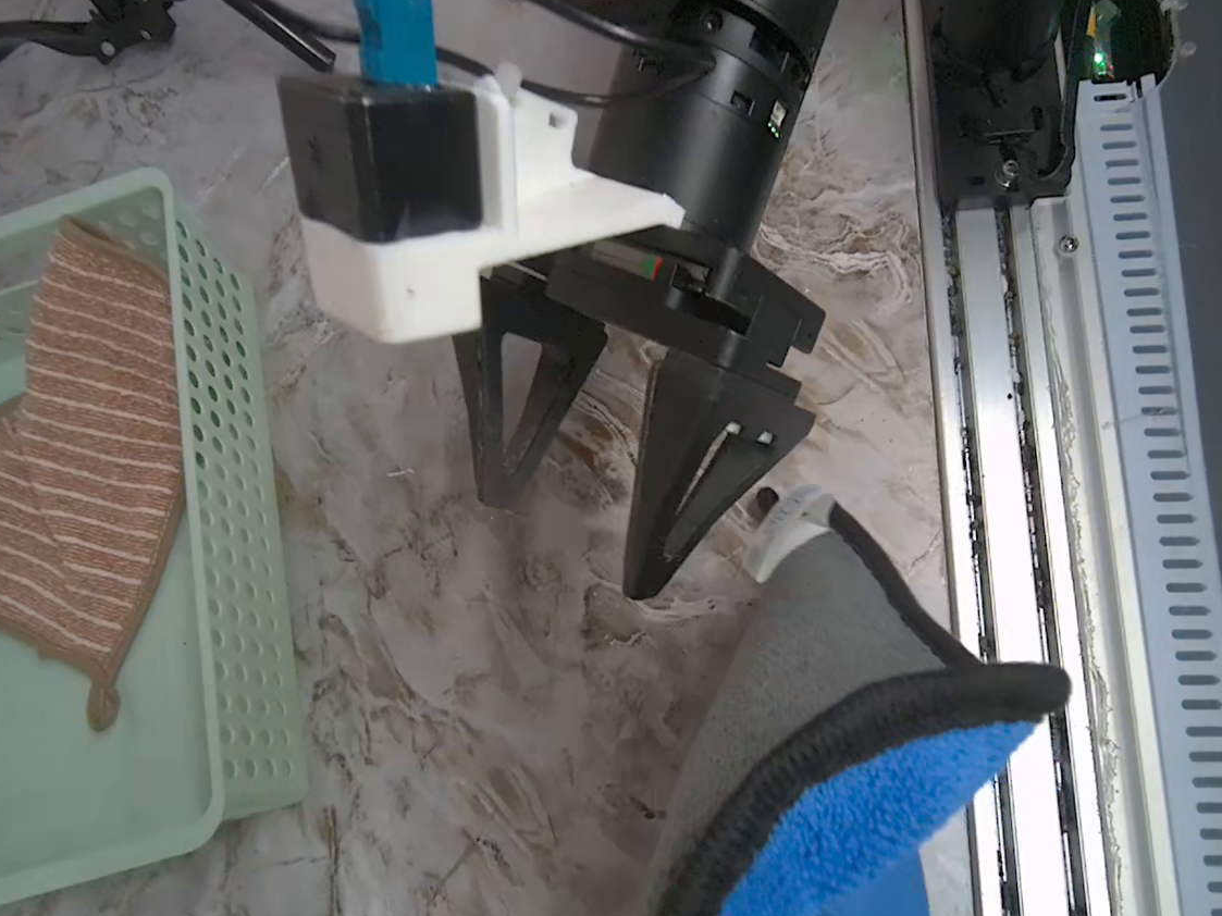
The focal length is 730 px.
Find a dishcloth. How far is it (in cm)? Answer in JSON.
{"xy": [54, 479], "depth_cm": 42.1}
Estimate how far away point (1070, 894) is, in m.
0.341
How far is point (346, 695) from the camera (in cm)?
40.0
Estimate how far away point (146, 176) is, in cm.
39.0
